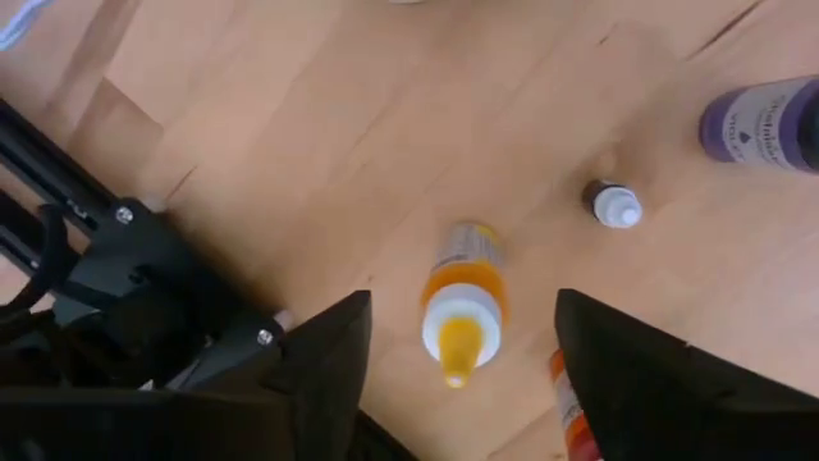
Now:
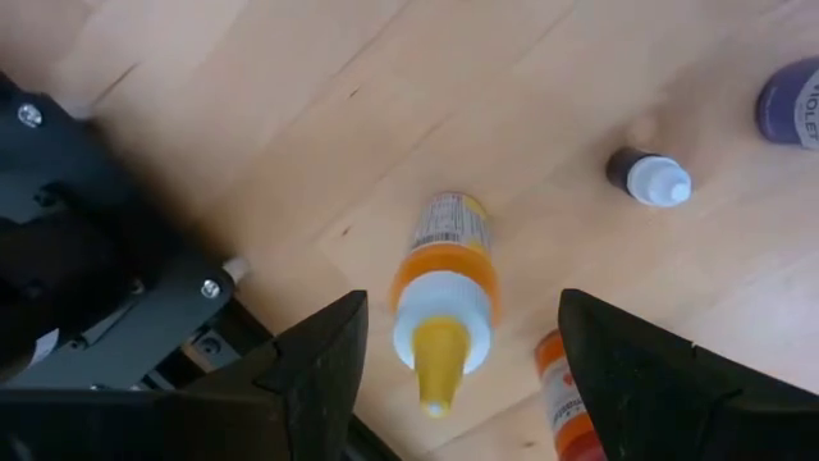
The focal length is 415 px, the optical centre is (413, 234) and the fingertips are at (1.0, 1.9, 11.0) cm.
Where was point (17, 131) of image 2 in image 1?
[115, 228]
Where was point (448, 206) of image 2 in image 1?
[462, 234]
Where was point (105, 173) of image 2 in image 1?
[177, 252]
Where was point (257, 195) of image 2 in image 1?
[297, 255]
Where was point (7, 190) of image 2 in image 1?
[109, 273]
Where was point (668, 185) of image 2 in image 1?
[621, 211]
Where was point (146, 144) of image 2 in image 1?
[207, 226]
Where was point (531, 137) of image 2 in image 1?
[514, 178]
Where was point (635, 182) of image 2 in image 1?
[599, 209]
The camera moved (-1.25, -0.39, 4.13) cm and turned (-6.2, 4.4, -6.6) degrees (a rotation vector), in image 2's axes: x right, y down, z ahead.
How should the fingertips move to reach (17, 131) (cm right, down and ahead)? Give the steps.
In image 1: (115, 228)
Lens distortion: small
Without the rotation = (115, 228) rotated by (6.2, -4.4, 6.6) degrees = (65, 142)
Disparity in x = 65 - 17 = 48 px
Pixels from centre = 65 - 413 = -348 px
Depth = (focal length × move right - pixels from centre × move ahead) / disparity = (415 × (-1.25) - (-348) × 4.13) / 48 = (-518.75 - (-1437.24)) / 48 = 918.49 / 48 = 19.1 cm
Right of the camera ≈ -18.5 cm
Down from the camera ≈ -4.9 cm
From the fingertips = (right, down, depth) - fingertips = (-18.5, -4.9, 19.1) - (1.0, 1.9, 11.0) = (-19.5, -6.8, 8.1) cm
Between the fingers? no
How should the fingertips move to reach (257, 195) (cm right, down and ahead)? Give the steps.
In image 1: (297, 255)
Lens distortion: small
Without the rotation = (297, 255) rotated by (6.2, -4.4, 6.6) degrees = (262, 194)
Disparity in x = 262 - 257 = 5 px, too small to triangulate
Estimated depth ≈ 21.4 cm
Right of the camera = (x - centre x) × depth / focal length = (257 - 413) × 21.4 / 415 = -8.0 cm
Down from the camera = (y - centre y) × depth / focal length = (195 - 234) × 21.4 / 415 = -2.0 cm
From the fingertips = (right, down, depth) - fingertips = (-8.0, -2.0, 21.4) - (1.0, 1.9, 11.0) = (-9.0, -3.9, 10.4) cm
Between the fingers? no
